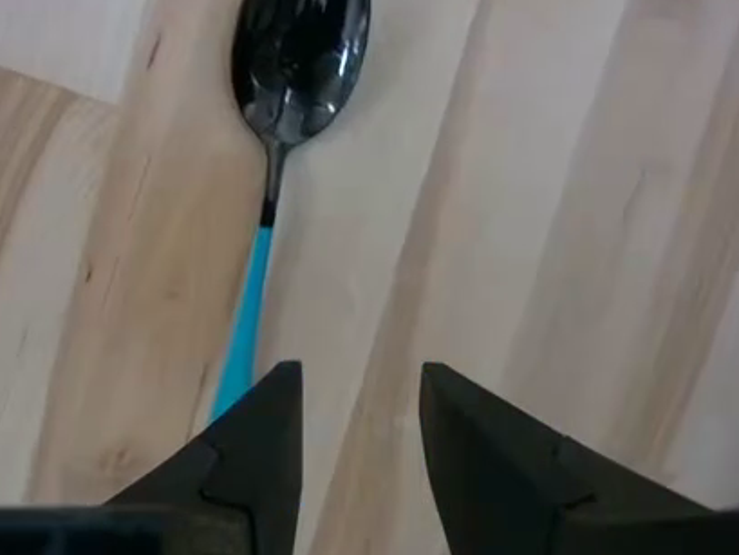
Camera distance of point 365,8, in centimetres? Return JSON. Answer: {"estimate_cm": 14.8}
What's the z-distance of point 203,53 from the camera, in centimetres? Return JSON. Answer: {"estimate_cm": 15.0}
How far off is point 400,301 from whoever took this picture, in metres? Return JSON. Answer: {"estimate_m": 0.181}
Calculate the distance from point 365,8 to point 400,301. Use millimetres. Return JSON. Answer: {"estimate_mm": 82}
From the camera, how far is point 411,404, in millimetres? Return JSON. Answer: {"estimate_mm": 188}
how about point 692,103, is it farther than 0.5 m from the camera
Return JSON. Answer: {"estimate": false}
